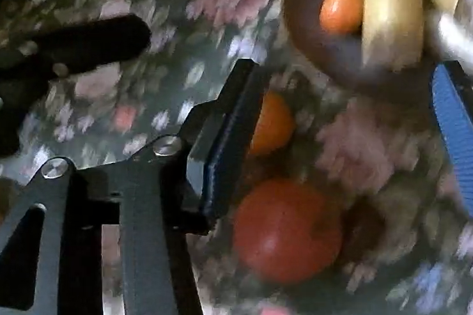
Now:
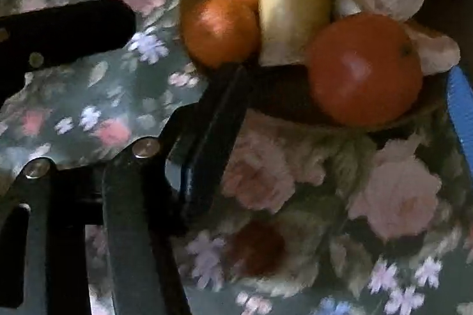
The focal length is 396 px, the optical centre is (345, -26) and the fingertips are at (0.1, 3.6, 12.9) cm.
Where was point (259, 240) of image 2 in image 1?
[364, 217]
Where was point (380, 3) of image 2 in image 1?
[468, 19]
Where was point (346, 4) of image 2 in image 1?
[438, 18]
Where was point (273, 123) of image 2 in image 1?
[372, 117]
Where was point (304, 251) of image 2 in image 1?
[403, 223]
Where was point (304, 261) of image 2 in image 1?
[403, 231]
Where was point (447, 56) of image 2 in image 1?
out of view
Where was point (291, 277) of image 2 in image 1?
[393, 246]
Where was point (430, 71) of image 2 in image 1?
out of view
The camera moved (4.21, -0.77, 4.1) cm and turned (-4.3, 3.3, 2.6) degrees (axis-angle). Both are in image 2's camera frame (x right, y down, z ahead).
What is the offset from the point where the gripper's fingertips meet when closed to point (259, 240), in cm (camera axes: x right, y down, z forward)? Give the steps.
Match in image 1: (364, 217)
Lens distortion: too large to triangulate
Estimated depth: about 13.9 cm
Right of the camera: about -3.7 cm
Down from the camera: about 11.5 cm
From the fingertips = (right, down, depth) - fingertips = (-3.7, 11.5, 13.9) - (0.1, 3.6, 12.9) = (-3.8, 7.9, 1.0) cm
Is that point where the fingertips would close? no
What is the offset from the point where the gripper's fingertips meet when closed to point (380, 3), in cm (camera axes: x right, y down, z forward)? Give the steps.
Match in image 1: (468, 19)
Lens distortion: too large to triangulate
Estimated depth: about 18.4 cm
Right of the camera = (x - centre x) * depth / focal length = (380 - 345) * 18.4 / 396 = 1.6 cm
Down from the camera = (y - centre y) * depth / focal length = (3 - (-26)) * 18.4 / 396 = 1.3 cm
From the fingertips = (right, down, depth) - fingertips = (1.6, 1.3, 18.4) - (0.1, 3.6, 12.9) = (1.5, -2.3, 5.5) cm
Is that point where the fingertips would close? no
